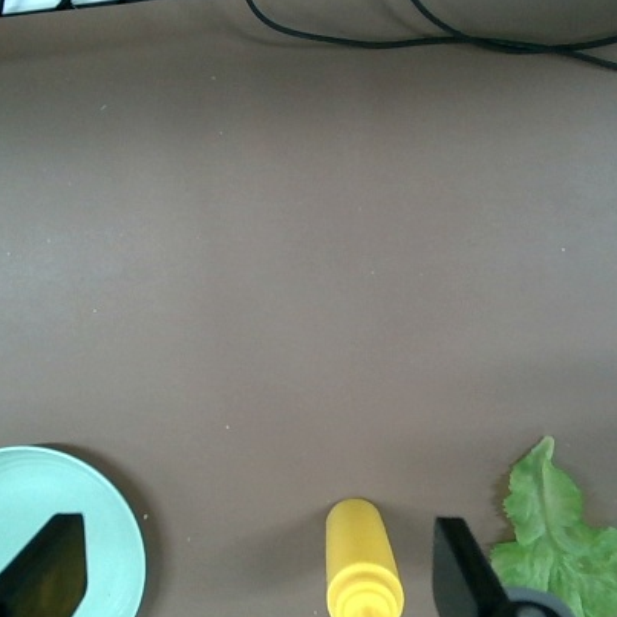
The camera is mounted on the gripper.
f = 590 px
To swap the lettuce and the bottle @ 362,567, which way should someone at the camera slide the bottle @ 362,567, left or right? Right.
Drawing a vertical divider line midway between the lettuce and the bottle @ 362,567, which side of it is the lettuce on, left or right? Right.
